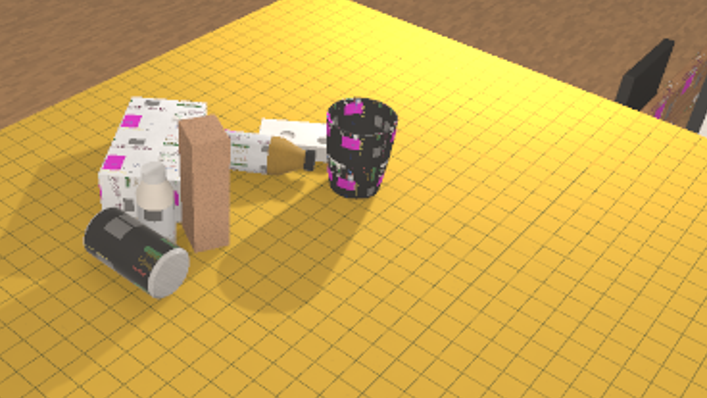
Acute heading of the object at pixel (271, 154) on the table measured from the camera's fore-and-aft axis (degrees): 88°
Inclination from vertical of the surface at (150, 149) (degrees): 90°
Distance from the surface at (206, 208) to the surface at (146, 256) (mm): 104 millimetres
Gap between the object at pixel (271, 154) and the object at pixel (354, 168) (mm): 17 millimetres
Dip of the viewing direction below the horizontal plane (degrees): 37°
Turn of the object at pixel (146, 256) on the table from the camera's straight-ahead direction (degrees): 58°
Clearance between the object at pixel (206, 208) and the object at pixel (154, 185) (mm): 14 millimetres
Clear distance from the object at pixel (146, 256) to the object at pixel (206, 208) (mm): 39 millimetres
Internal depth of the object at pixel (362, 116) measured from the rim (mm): 106 millimetres
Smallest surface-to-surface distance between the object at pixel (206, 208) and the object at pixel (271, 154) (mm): 96 millimetres
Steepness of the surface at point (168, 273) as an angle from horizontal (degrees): 89°
